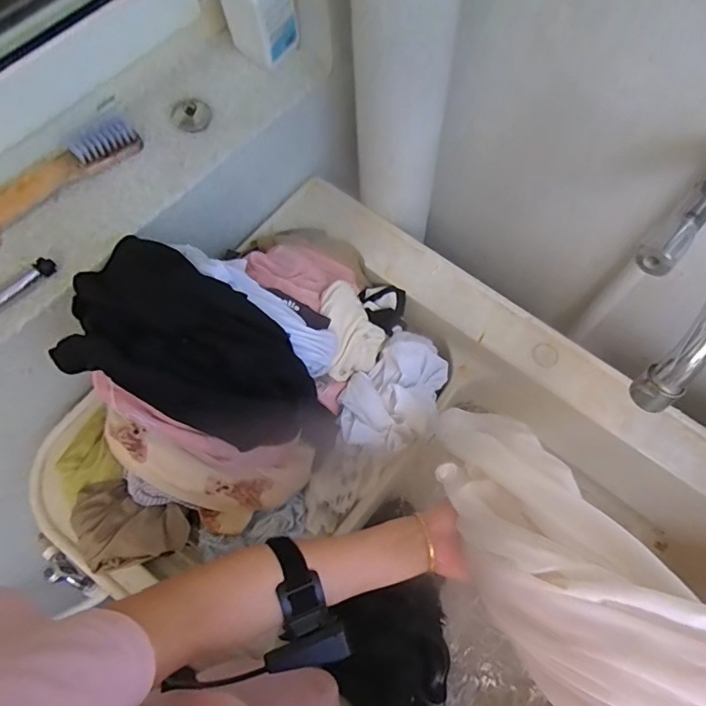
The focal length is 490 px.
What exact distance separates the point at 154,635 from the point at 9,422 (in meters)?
0.365

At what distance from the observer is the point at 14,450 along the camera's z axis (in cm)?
60.6

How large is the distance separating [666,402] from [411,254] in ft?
1.614

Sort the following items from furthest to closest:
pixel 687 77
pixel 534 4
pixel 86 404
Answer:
pixel 86 404 > pixel 534 4 > pixel 687 77

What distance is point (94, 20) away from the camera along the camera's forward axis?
21.93 inches

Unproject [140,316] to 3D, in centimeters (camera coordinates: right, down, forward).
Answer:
(-19.2, -3.2, 46.8)

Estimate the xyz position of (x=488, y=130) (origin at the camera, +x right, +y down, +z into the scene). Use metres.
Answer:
(0.185, -0.296, 0.665)

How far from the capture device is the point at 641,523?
692 mm

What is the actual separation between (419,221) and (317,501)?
461 mm

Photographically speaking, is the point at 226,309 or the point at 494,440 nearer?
the point at 494,440

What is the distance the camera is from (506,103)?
0.617 metres

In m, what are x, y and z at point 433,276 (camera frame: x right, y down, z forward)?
(0.117, -0.107, 0.697)

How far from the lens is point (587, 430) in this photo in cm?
73.7

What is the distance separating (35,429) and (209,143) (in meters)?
0.401

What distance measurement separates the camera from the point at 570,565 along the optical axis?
1.027ft

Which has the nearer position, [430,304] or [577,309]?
[430,304]

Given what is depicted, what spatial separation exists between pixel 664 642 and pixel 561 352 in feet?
1.442

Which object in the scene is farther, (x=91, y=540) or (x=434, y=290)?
(x=434, y=290)

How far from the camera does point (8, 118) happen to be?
541 millimetres

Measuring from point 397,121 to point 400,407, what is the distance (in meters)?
0.340

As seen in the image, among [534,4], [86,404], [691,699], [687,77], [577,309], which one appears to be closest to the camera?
[691,699]

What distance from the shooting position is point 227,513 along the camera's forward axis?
56.8 cm

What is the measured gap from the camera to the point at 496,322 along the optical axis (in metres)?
0.667
